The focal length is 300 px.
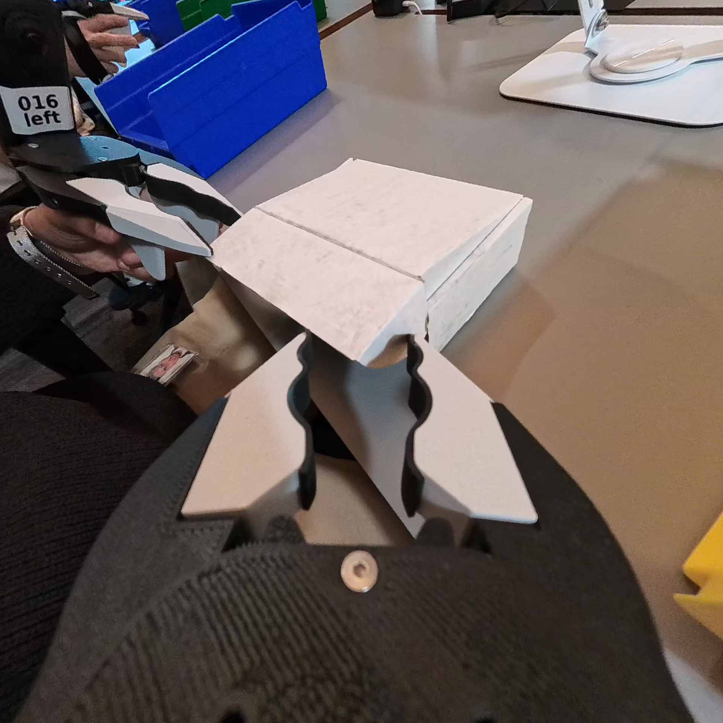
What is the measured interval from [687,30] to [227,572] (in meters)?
0.582

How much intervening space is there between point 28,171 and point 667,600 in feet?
1.357

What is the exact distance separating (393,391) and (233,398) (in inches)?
4.90

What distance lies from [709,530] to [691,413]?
56mm

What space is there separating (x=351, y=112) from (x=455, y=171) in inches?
9.35

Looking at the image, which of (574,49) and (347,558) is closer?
(347,558)

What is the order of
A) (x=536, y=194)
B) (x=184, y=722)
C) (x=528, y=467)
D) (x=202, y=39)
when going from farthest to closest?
(x=202, y=39), (x=536, y=194), (x=528, y=467), (x=184, y=722)

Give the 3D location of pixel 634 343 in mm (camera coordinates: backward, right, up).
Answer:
(-177, 160, 10)

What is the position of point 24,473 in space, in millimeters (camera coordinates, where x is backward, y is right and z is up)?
(-185, -205, -68)

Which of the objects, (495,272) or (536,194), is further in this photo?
(536,194)

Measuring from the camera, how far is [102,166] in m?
0.219

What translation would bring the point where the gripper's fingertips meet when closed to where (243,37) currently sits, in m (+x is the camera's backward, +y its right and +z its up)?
(-0.224, -0.146, 0.388)

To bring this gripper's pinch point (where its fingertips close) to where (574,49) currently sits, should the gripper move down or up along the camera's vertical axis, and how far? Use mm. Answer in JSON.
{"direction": "up", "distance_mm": 350}

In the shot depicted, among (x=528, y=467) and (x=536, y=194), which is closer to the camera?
(x=528, y=467)

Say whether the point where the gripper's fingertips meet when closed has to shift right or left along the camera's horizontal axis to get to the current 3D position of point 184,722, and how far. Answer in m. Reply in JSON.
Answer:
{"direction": "left", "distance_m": 0.021}

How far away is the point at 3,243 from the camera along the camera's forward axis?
27.3 cm

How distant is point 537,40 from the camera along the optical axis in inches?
15.69

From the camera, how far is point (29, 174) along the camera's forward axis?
7.70 inches

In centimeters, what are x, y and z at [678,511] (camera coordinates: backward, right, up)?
(-13.6, 14.3, -6.7)

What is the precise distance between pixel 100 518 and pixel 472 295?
272 millimetres

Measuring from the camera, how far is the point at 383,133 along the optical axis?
1.238ft

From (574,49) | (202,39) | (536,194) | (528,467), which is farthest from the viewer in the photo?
(202,39)

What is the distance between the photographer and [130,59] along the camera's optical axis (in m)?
0.904

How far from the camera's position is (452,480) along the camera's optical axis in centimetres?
6.9

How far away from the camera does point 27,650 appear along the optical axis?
14.6 cm

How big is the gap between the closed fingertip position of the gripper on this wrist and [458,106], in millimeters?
380

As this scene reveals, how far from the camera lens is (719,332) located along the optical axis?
169 millimetres
